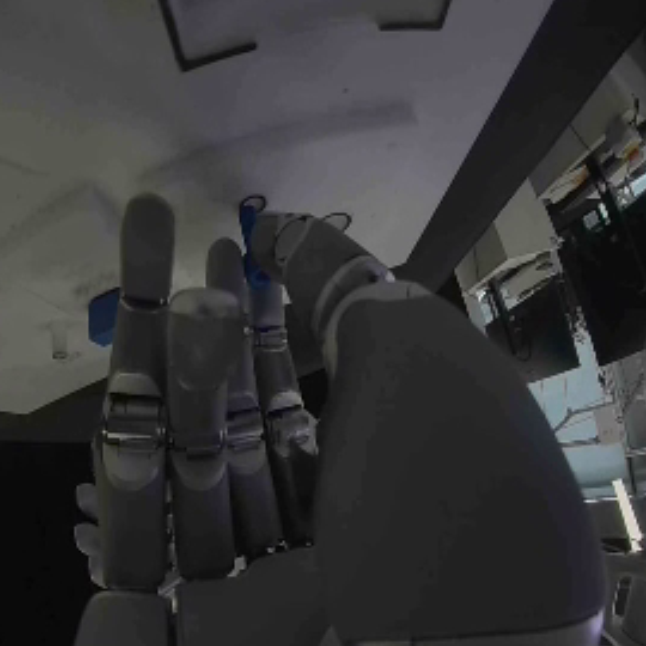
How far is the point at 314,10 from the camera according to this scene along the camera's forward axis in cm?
6.1

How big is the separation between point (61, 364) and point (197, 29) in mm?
223

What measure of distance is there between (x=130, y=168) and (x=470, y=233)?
27.9 cm

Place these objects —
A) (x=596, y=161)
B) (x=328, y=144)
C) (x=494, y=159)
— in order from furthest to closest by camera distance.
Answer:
(x=596, y=161), (x=494, y=159), (x=328, y=144)

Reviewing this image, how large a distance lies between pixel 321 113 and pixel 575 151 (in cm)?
100.8

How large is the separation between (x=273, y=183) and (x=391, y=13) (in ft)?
0.239

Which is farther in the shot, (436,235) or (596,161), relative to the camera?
(596,161)

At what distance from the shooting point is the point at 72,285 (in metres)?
0.122

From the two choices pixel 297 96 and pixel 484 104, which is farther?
pixel 484 104

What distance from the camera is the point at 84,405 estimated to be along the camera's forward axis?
282 mm

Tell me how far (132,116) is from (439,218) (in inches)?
8.19

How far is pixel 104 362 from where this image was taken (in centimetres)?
21.9

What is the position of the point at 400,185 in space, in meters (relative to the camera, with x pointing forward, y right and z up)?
(0.169, 0.042, 0.061)

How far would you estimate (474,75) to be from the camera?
0.113 meters

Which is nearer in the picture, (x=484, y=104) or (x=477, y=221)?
(x=484, y=104)

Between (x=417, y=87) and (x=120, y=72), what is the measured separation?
0.104m

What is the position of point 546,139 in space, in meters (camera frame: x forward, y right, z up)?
(0.175, 0.150, 0.103)

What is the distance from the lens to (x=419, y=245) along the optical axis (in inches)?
10.40

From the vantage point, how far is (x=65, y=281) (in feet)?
0.383

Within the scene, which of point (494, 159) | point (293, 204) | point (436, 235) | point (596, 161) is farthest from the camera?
point (596, 161)

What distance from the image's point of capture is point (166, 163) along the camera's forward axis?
10.4 cm

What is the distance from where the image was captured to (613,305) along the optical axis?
81.3 cm

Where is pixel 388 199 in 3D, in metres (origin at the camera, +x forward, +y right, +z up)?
(0.174, 0.036, 0.056)
